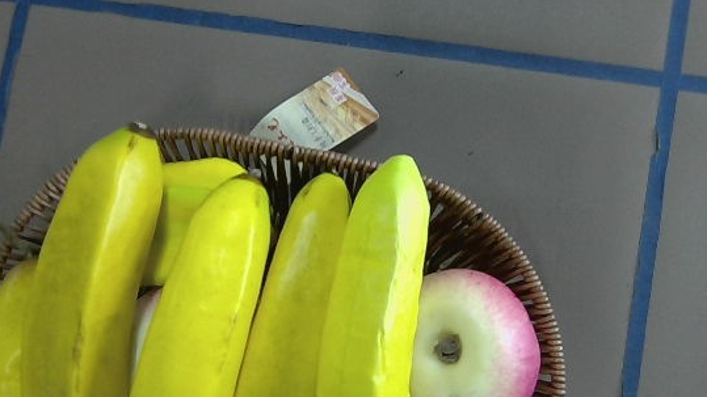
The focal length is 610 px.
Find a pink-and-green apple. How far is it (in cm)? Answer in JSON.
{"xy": [478, 349], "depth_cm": 26.7}
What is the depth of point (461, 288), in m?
0.280
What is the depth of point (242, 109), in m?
0.368
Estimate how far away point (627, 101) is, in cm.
35.7
